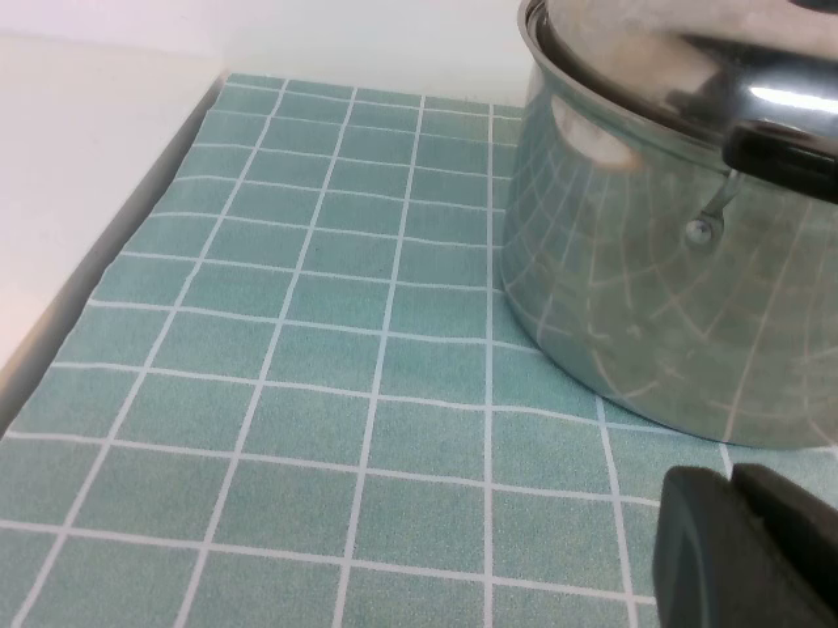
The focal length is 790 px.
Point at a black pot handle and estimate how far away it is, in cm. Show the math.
Pixel: (795, 160)
Edge pixels: (777, 183), (794, 128)
Apparent size = sqrt((794 - 777)^2 + (183 - 128)^2) = 58 px
Real size ≈ 1.1 cm
Distance from the camera = focal length * real size / apparent size = 790 * 1.1 / 58 = 15.0 cm
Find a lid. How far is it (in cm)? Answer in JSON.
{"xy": [702, 66], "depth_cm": 20.4}
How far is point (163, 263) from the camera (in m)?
0.307
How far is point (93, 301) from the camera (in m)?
0.288
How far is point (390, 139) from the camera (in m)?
0.400
